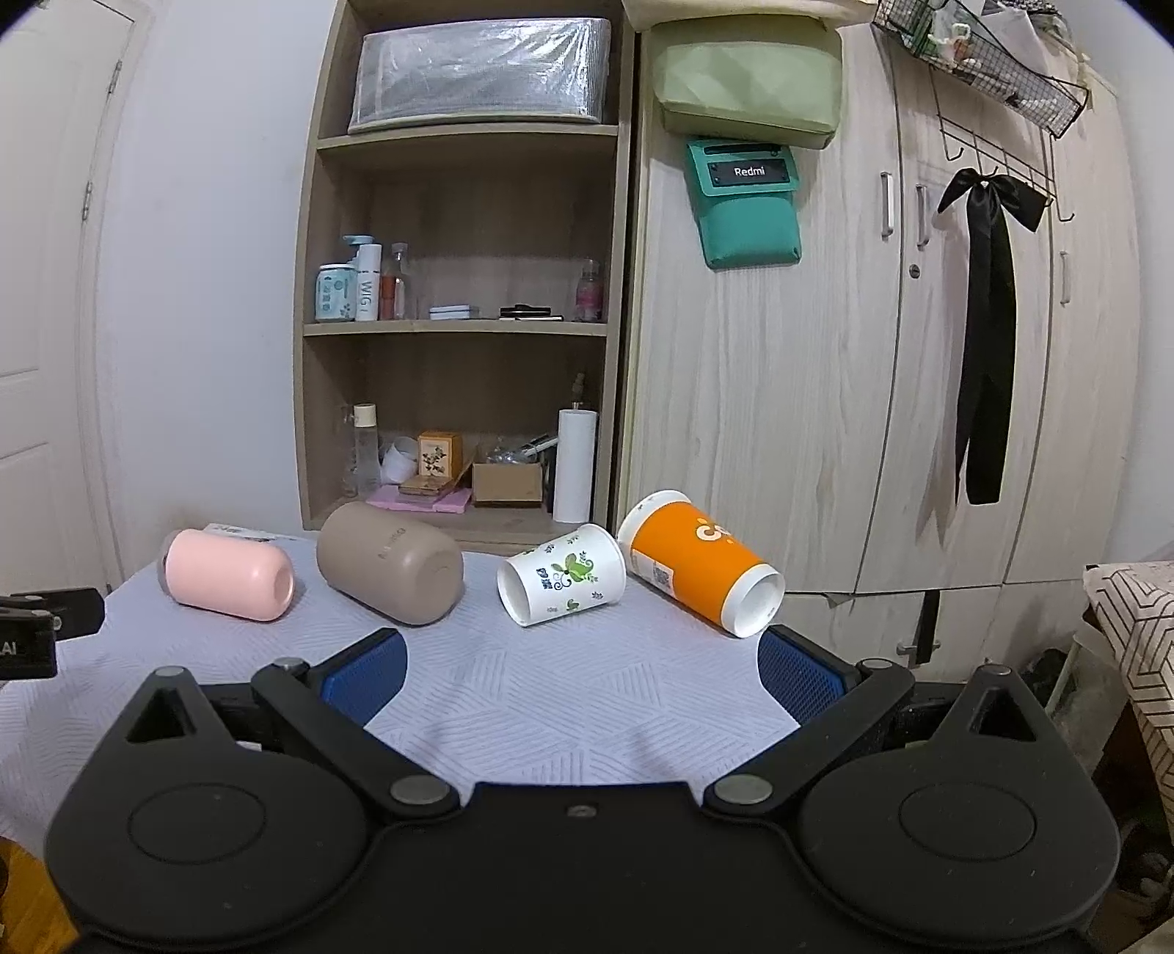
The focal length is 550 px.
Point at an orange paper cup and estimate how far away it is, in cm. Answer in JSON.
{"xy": [698, 573], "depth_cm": 41.9}
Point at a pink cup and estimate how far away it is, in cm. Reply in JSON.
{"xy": [229, 575], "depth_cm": 34.8}
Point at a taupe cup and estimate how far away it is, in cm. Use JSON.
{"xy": [389, 563], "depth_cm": 36.5}
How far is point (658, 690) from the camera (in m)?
0.34
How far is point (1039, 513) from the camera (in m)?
0.77
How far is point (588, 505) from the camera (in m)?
0.87
